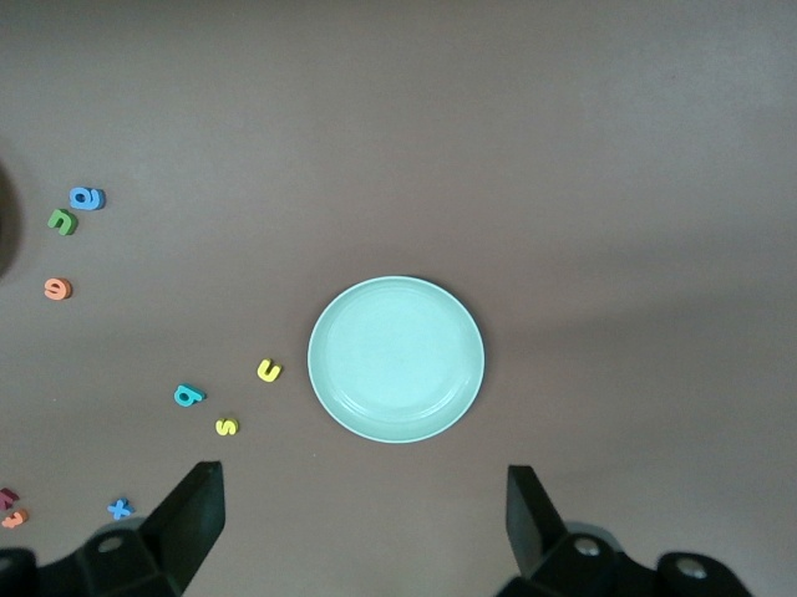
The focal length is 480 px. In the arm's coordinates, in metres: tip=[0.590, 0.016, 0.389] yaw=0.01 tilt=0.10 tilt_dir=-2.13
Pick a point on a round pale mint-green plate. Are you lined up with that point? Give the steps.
Round pale mint-green plate: at (396, 348)
Spot straight below the gripper: (405, 286)
Offset right in the image ≈ -0.012 m
Offset up in the image ≈ -0.074 m
Image right, in the arm's axes = (cos(yaw), sin(yaw)) = (cos(0.01), sin(0.01)) = (1.000, 0.010)
Image up, in the arm's axes = (-sin(yaw), cos(yaw)) = (-0.010, 1.000)
Move = offset right * image right + offset up * image up = -0.012 * (1.000, 0.010) + (-0.074) * (-0.010, 1.000) = (-0.011, -0.074) m
Target = tip + move = (0.590, 0.016) + (-0.011, -0.074) = (0.579, -0.058) m
Distance to move = sqrt((-0.011)^2 + (-0.074)^2) = 0.075 m
Lined up (within 0.02 m)? 0.075 >= 0.02, so no
